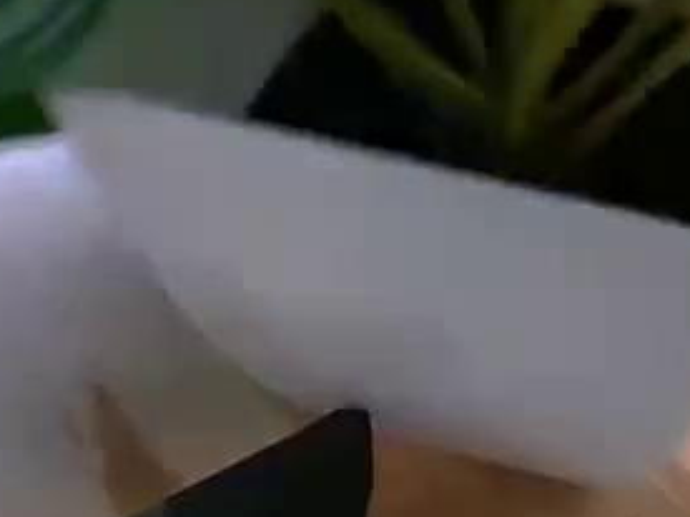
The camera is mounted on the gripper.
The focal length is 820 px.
Q: quick q: the spot at pixel column 8, row 478 under 10 inches from the cam?
A: Yes
Q: What's the depth to the spot at pixel column 136, row 262? Tell me briefly.
A: Depth: 7.2 inches.
Q: distance from the spot at pixel column 26, row 430 to the spot at pixel column 580, row 495? Tell me briefly.
A: 3.7 inches
Q: What's the camera depth reading for the spot at pixel column 26, row 430? Tell me briefly.
A: 5.9 inches.
Q: the spot at pixel column 580, row 495 or the spot at pixel column 149, row 277 nearer to camera
Tell me briefly.
A: The spot at pixel column 580, row 495, it seems.
